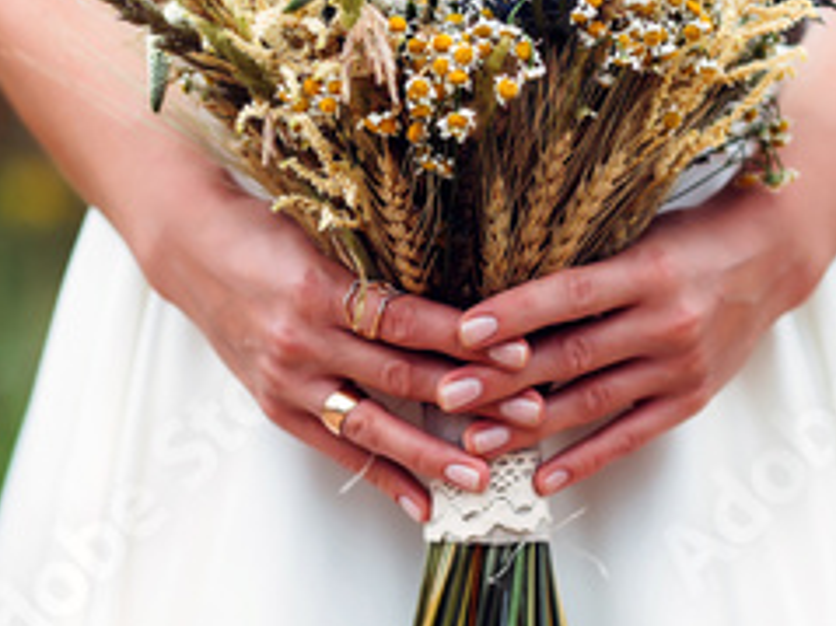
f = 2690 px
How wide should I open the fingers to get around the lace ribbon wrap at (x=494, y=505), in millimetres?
Around 46 millimetres, I'd say.
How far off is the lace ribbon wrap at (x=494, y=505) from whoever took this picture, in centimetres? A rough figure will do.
I'd estimate 98 centimetres.
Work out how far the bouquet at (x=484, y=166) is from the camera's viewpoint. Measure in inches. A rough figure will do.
36 inches.
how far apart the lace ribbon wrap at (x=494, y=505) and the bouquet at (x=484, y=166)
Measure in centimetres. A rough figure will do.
Close to 14 centimetres.
